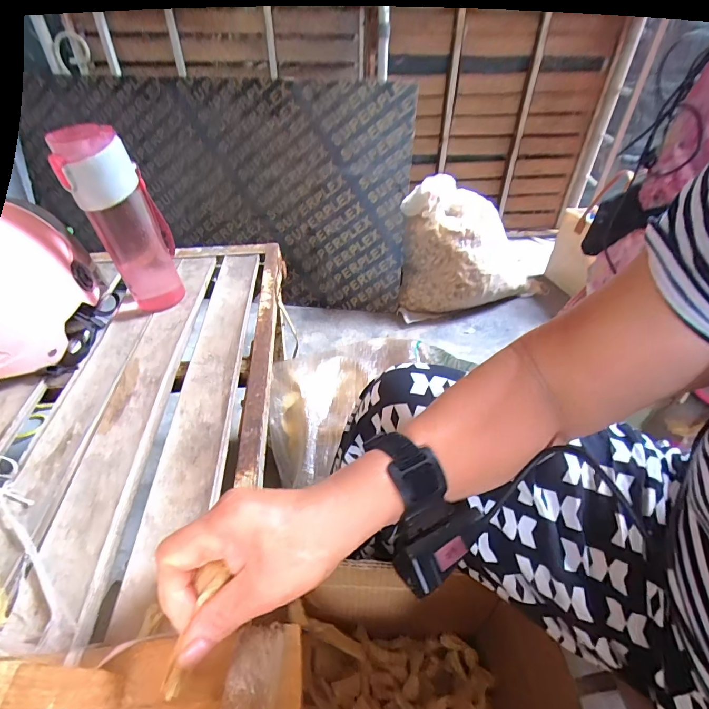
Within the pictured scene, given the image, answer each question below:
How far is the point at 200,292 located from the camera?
0.575m

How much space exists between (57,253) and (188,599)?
446 mm

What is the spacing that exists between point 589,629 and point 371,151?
1133mm

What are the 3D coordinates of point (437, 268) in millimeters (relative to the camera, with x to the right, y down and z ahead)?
(255, -263, 1162)

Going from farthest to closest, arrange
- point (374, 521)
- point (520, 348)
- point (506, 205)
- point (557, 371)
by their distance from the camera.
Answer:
point (506, 205)
point (520, 348)
point (557, 371)
point (374, 521)

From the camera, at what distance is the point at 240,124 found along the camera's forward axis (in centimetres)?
109.2

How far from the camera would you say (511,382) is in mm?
290

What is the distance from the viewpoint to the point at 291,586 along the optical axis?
21.4cm

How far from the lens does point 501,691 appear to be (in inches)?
18.55

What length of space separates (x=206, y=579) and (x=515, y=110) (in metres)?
2.101

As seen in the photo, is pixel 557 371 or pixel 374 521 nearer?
pixel 374 521

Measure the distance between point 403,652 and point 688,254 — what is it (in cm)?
58.5

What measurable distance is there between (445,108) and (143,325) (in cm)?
147.4

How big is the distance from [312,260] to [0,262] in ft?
2.894

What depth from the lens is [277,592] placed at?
21.1 cm

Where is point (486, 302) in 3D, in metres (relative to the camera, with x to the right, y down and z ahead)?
(0.452, -0.180, 1.298)

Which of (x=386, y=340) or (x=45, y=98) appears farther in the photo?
(x=45, y=98)

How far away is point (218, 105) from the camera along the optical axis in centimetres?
108.6

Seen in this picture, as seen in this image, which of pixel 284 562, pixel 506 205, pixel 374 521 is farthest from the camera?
pixel 506 205

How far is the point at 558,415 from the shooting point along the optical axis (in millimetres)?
282

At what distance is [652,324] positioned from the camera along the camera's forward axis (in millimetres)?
229

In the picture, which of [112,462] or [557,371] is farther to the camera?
[112,462]

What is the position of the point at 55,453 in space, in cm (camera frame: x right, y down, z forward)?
(-29.3, 9.7, 37.0)
